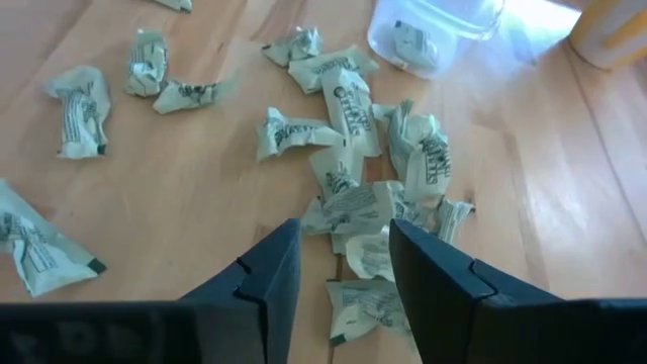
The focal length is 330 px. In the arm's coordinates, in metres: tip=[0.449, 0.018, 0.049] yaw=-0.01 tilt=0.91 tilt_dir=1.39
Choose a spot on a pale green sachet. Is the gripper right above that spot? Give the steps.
Pale green sachet: pixel (306, 70)
Where the gripper would land: (315, 279)
Gap right in the image ~ -0.010 m
Gap up in the image ~ 0.131 m
Image right, in the arm's axes = (cos(yaw), sin(yaw)) = (cos(-0.01), sin(-0.01)) = (1.000, -0.010)
Image up, in the arm's axes = (-sin(yaw), cos(yaw)) = (0.010, 1.000)
Move = gap right * image right + gap up * image up = -0.010 * (1.000, -0.010) + 0.131 * (0.010, 1.000) = (-0.009, 0.131) m
Goal = tip + move = (0.449, 0.018) + (-0.009, 0.131) = (0.440, 0.149) m
Distance to move = sqrt((-0.009)**2 + 0.131**2) = 0.131 m
Lined up (within 0.02 m)? 0.131 >= 0.02, so no
